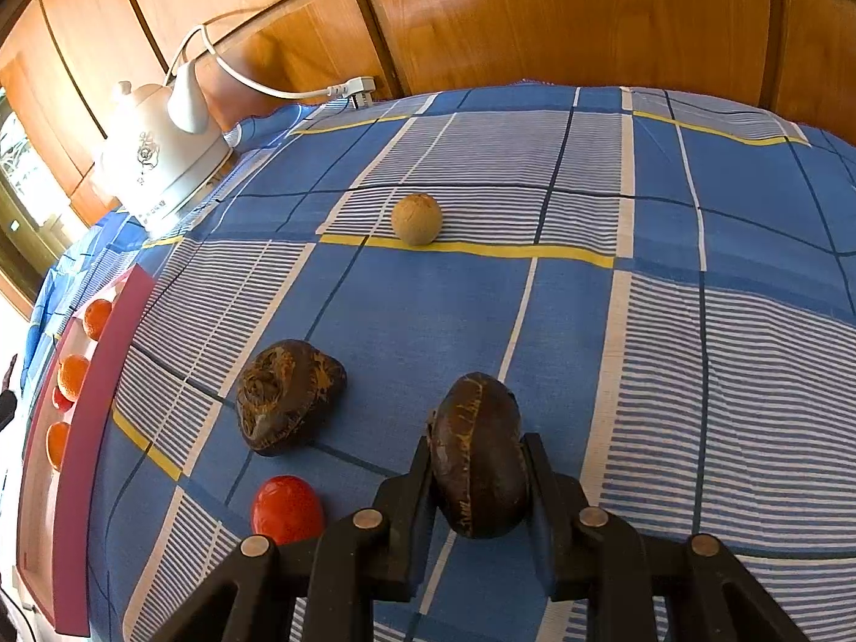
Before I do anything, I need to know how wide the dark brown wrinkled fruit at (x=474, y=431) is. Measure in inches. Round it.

1

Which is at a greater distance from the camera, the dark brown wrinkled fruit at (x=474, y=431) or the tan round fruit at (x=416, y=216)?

tan round fruit

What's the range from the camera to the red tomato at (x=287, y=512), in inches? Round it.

4

